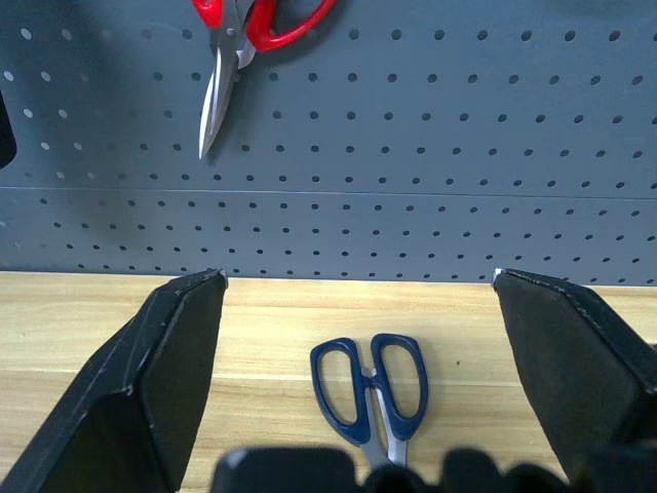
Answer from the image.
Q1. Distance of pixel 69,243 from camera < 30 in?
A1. yes

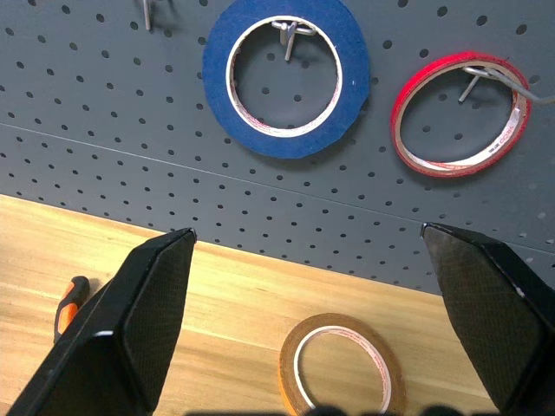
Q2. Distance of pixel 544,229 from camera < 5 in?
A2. no

